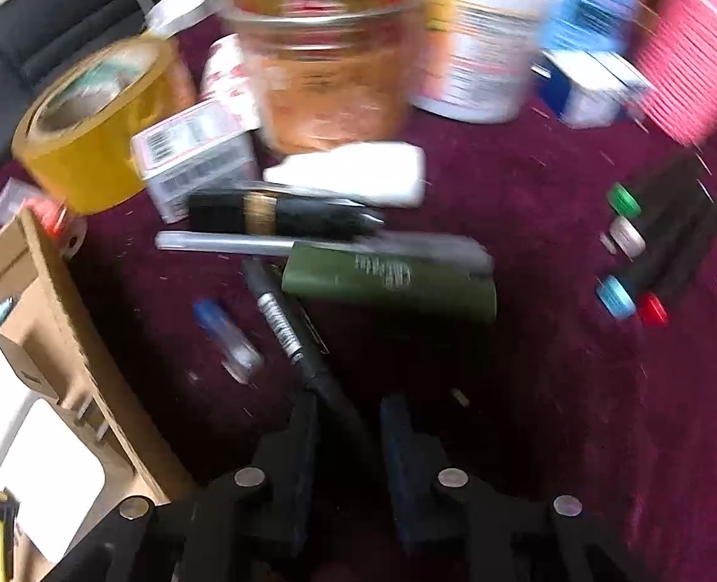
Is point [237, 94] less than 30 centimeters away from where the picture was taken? Yep
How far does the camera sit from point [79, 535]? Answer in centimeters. 8.5 centimeters
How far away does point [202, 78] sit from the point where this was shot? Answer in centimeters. 21.4 centimeters
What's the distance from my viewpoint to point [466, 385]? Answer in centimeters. 13.4 centimeters
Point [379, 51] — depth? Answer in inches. 4.8 inches
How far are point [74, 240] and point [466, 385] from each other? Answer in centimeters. 20.3 centimeters
